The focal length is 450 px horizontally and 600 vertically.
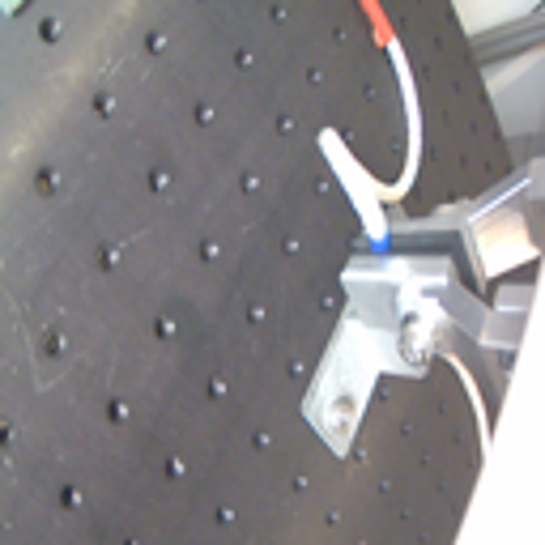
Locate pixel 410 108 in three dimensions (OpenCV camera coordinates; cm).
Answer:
(6.9, -6.2, 21.0)

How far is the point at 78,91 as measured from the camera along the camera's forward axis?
124 mm

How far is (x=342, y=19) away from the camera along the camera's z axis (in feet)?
0.63

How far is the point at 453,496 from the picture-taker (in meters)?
0.25

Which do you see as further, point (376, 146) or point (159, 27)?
point (376, 146)

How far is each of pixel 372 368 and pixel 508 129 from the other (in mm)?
1004

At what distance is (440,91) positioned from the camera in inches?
9.40

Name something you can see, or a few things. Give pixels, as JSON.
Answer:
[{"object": "red band", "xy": [381, 31]}]

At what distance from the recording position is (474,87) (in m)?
0.27

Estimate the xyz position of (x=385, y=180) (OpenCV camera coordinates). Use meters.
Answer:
(0.054, -0.033, 0.206)

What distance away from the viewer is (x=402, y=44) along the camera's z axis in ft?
0.71

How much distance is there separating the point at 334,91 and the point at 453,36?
0.12 meters

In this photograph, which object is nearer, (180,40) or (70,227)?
(70,227)

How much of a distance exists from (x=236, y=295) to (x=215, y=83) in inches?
2.22

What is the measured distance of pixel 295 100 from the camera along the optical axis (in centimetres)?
17.4

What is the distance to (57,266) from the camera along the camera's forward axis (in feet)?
0.40

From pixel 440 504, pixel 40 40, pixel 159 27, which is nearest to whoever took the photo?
pixel 40 40

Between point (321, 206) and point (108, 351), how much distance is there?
9.4 centimetres
